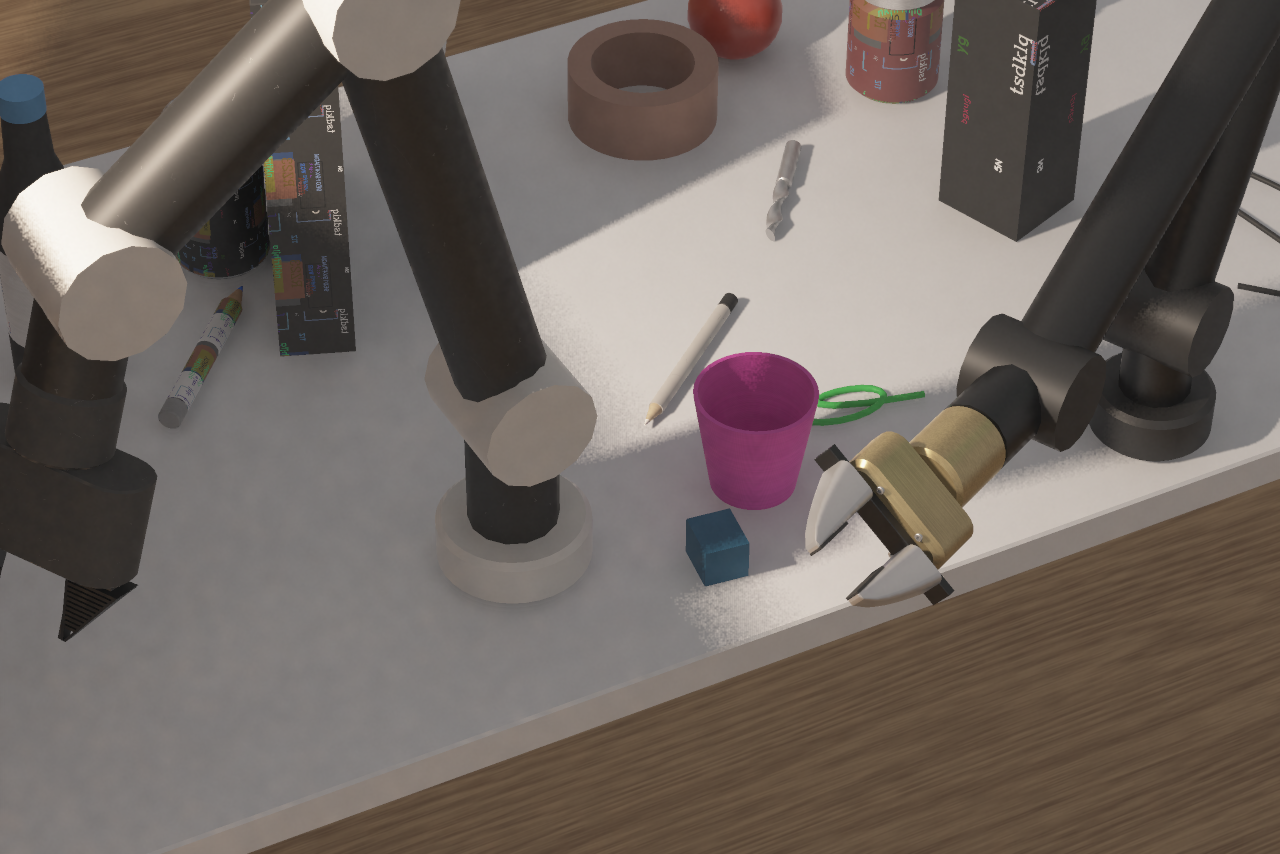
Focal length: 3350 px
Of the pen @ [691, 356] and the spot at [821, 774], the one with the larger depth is the spot at [821, 774].
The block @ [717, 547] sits 7 ft from the camera.
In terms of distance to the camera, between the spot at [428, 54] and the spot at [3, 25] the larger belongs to the spot at [3, 25].
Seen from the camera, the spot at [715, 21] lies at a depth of 8 ft.
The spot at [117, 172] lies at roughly 6 ft from the camera.
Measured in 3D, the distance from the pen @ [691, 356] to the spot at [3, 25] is 5 ft.
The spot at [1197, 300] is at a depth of 7 ft.
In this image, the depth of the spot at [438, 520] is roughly 7 ft.
